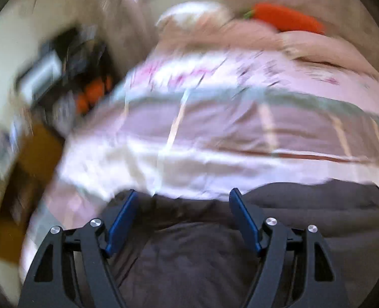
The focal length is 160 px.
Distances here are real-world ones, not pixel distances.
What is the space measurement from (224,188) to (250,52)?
0.646 meters

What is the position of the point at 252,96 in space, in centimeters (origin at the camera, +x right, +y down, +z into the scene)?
(16.9, -15.1, 36.8)

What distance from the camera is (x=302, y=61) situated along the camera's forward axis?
44.8cm

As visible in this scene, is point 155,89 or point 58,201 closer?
point 58,201

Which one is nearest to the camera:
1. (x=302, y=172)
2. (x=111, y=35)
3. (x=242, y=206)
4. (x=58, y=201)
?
(x=242, y=206)

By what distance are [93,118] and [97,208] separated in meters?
0.391

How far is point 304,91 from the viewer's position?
34.2cm

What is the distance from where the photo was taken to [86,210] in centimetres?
28.2

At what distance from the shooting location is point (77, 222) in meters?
0.267

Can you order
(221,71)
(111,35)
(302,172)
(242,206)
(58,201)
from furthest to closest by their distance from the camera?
(111,35) → (221,71) → (58,201) → (302,172) → (242,206)

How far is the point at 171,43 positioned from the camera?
2.319 ft

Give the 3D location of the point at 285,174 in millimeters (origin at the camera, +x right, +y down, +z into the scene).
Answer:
(173, 37, 236)

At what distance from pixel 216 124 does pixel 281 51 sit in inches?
23.76

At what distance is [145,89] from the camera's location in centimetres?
52.7

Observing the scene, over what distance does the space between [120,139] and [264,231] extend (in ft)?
1.330

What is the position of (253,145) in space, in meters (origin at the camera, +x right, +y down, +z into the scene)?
(0.126, -0.017, 0.287)

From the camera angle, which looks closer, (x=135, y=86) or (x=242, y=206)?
(x=242, y=206)

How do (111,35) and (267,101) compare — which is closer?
(267,101)

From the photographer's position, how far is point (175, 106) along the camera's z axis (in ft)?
1.357

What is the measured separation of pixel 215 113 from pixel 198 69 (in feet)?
0.929

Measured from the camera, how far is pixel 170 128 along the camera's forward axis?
36.5cm

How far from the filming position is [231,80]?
43.4 cm

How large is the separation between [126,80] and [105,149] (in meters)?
0.439
